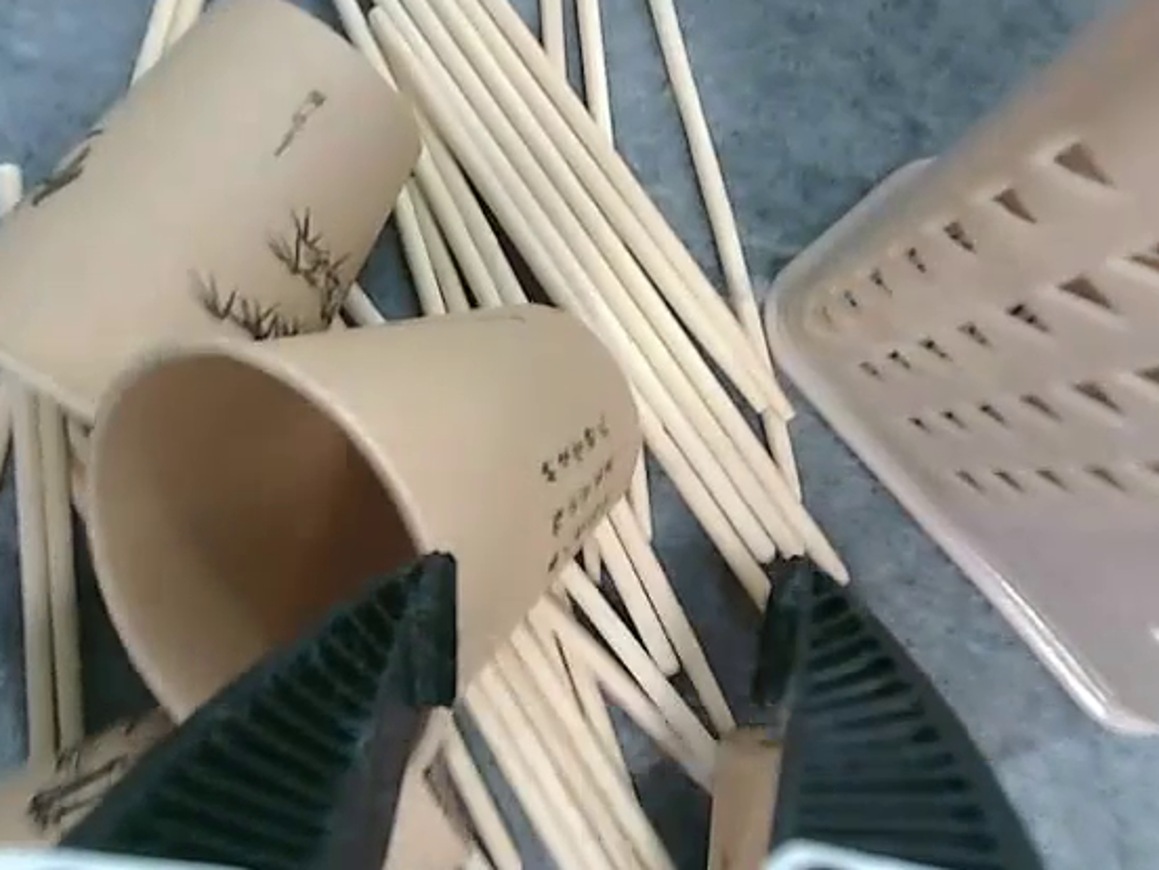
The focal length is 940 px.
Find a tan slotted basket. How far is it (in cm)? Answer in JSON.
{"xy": [975, 324], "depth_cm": 15.8}
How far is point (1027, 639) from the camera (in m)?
0.232
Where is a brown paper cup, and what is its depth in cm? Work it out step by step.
Position in the image: (225, 202)
Edge pixels: (39, 390), (368, 68)
Apparent span = √((368 − 39)² + (390 − 68)²) = 460 px
Real span ≈ 9.1 cm
Distance = focal length × real span / apparent span = 940 × 9.1 / 460 = 18.6 cm
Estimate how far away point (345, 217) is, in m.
0.198
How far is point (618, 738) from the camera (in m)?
0.226
